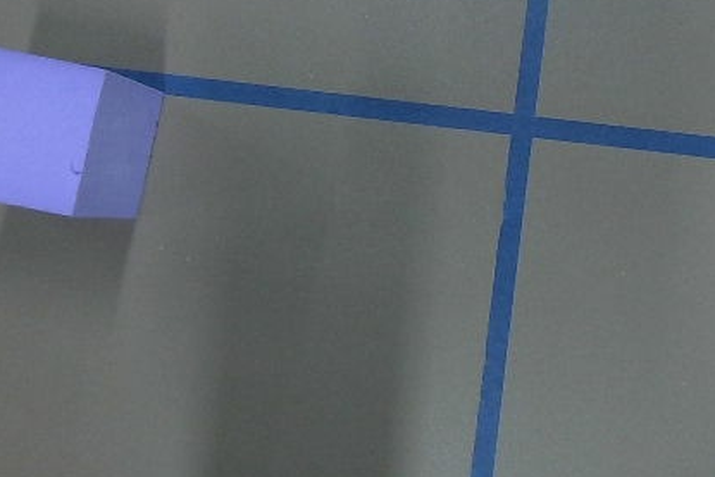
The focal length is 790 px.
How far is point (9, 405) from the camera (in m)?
0.36
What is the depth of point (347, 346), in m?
0.36
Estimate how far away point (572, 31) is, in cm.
37.8
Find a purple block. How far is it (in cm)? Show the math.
Location: (42, 135)
Opposite edges: (31, 207), (61, 60)
Apparent size = sqrt((61 - 31)**2 + (207 - 60)**2) = 150 px
Actual size ~ 5.9 cm
Depth = focal length * actual size / apparent size = 790 * 5.9 / 150 = 31.1 cm
